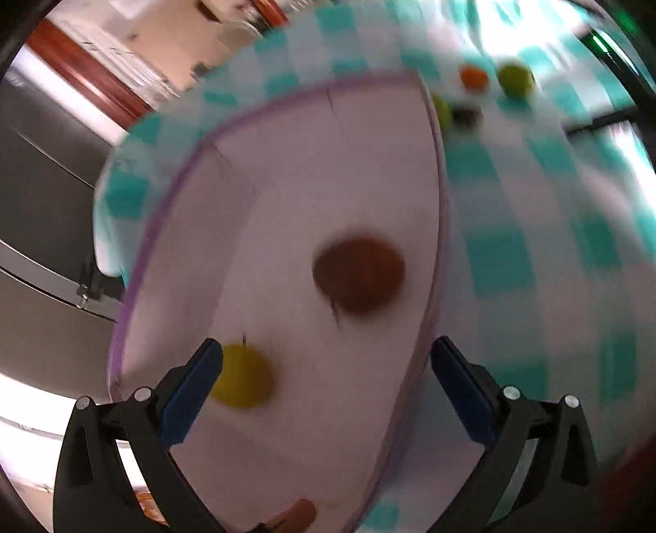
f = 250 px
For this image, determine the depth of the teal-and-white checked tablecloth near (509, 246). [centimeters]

I'd say 17.2 cm.

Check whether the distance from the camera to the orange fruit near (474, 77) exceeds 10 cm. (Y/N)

Y

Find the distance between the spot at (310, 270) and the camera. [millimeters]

It's roughly 243 mm from the lens.

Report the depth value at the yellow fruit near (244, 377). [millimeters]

Somewhere near 183 mm.

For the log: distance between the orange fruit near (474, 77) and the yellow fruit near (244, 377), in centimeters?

44.8 cm or so.

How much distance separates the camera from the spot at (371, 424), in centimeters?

It's about 16.6 cm away.

